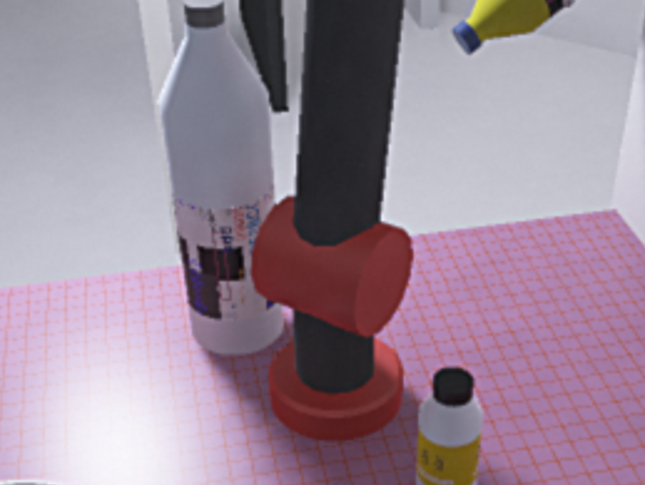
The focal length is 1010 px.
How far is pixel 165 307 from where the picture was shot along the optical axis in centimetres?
98.7

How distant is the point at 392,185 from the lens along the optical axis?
2777mm

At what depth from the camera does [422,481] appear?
0.76m

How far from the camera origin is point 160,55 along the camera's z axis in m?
2.25

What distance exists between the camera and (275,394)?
83.0 cm
